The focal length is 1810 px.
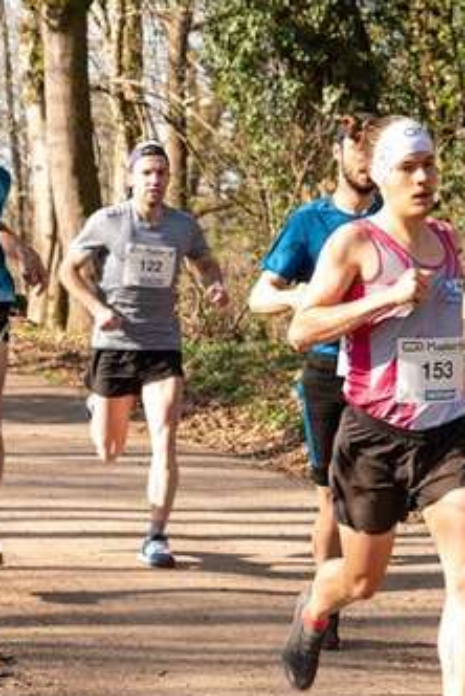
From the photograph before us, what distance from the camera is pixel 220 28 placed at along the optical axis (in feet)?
66.0

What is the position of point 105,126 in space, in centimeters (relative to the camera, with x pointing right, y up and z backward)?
(-254, 443, -3633)

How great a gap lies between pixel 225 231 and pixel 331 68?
199 inches

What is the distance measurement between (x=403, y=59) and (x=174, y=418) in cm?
1122

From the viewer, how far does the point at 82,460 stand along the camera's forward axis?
1351cm

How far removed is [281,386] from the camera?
56.3ft

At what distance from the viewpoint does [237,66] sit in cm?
1983

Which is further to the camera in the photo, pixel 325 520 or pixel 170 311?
pixel 170 311

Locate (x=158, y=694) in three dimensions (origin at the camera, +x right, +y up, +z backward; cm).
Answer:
(-29, -134, -706)

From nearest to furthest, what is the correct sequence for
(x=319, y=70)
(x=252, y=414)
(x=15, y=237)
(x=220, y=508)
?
(x=15, y=237) < (x=220, y=508) < (x=252, y=414) < (x=319, y=70)

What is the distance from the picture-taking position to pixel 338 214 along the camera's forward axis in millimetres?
7737

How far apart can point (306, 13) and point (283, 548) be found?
10.1 m

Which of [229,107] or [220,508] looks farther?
[229,107]

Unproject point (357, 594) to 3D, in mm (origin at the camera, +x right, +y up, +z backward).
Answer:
(438, -864, -6373)

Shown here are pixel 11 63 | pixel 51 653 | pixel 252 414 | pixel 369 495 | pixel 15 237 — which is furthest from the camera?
pixel 11 63

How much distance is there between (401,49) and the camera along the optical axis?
1974cm

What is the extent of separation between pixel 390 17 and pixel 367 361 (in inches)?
549

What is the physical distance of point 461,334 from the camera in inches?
240

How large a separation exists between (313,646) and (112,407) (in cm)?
332

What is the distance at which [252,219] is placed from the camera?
21.9m

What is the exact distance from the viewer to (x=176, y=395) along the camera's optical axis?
9.46 metres

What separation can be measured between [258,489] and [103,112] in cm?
2440

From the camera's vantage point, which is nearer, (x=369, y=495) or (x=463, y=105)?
(x=369, y=495)
